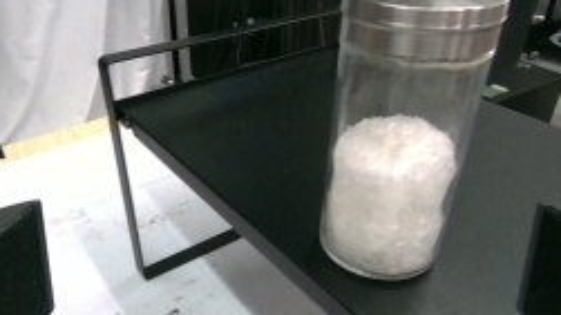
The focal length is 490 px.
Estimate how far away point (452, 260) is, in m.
0.19
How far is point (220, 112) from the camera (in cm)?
31.1
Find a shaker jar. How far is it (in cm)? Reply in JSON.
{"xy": [421, 23], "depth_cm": 13.2}
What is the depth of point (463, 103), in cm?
14.8
